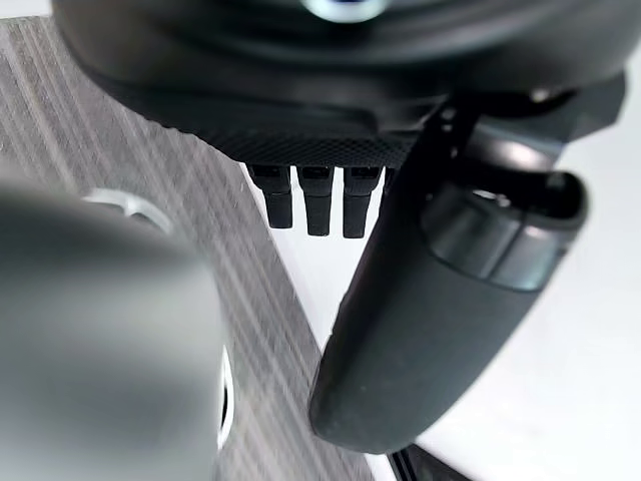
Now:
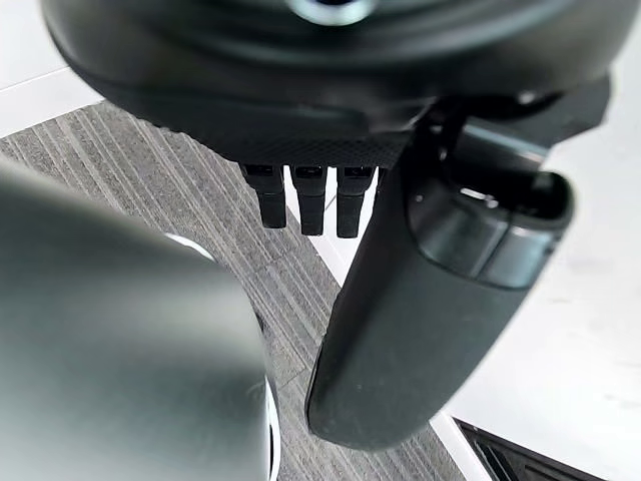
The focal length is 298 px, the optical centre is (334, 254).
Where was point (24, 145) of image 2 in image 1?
out of view
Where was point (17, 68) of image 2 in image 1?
out of view
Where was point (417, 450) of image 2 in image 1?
hidden
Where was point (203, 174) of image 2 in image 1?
hidden
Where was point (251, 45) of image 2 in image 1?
on the gripper
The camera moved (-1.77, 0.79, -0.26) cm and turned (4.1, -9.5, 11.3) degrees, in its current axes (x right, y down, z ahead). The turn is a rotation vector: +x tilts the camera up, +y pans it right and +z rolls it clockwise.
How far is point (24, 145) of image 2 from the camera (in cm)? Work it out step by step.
In image 1: out of view, so can't triangulate
Estimated depth ≈ 49.9 cm
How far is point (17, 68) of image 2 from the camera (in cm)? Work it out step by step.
In image 1: out of view, so can't triangulate
Estimated depth ≈ 39.9 cm
